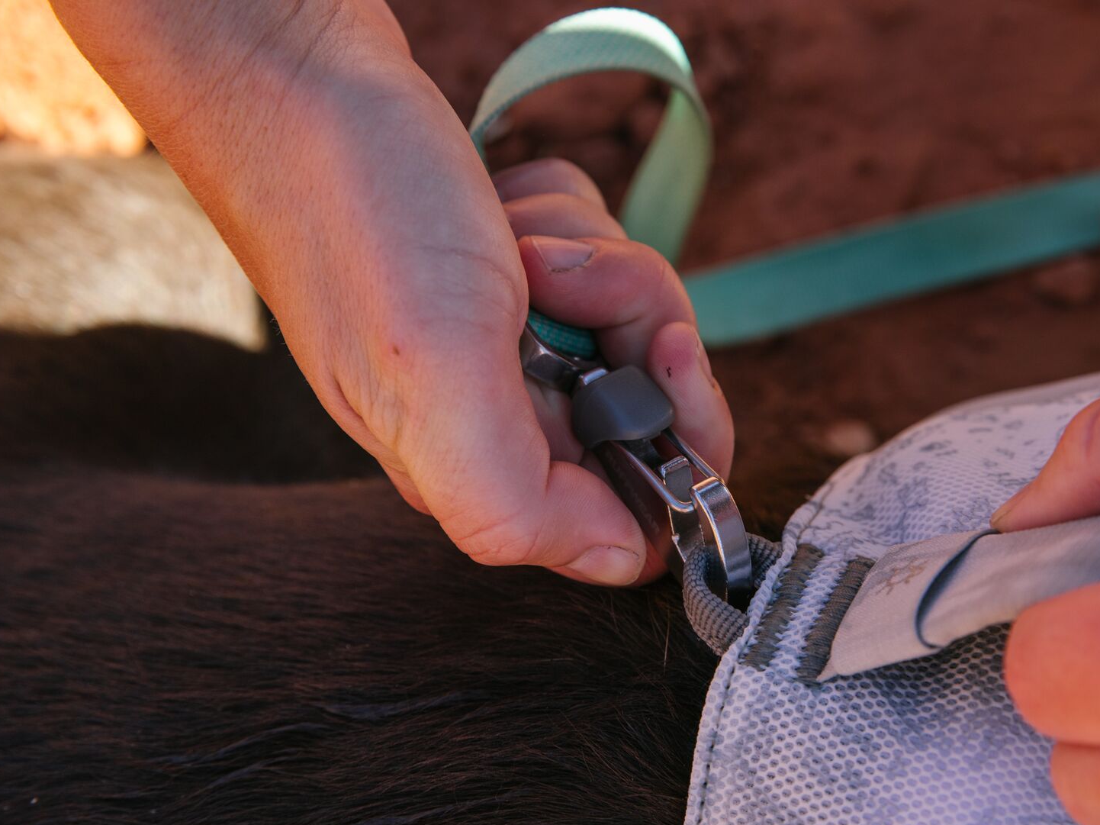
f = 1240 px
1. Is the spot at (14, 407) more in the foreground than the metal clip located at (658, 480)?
No
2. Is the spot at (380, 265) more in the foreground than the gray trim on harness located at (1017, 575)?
No
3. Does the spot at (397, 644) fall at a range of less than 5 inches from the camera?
No
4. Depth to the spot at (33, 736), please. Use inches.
Roughly 10.3 inches
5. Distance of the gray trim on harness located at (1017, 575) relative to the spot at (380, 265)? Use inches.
Roughly 5.2 inches
